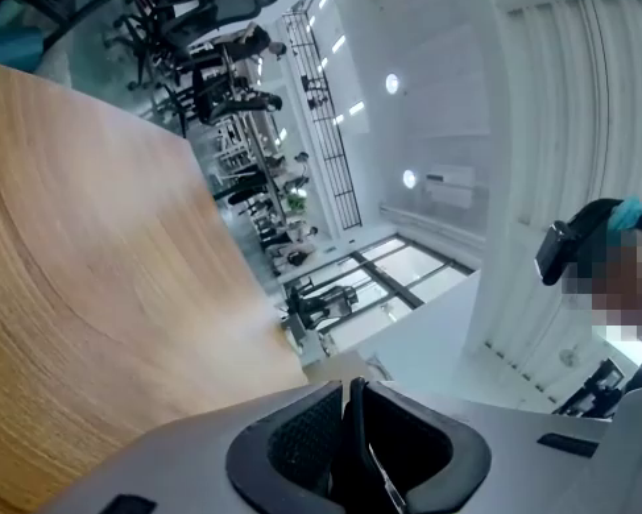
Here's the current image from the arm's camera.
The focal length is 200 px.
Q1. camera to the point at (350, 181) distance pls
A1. 22.3 feet

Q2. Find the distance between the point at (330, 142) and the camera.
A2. 20.3 feet

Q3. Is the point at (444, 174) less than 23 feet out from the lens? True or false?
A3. True

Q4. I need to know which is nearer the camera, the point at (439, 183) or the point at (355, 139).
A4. The point at (439, 183)

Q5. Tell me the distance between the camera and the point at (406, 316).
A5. 10.8 feet

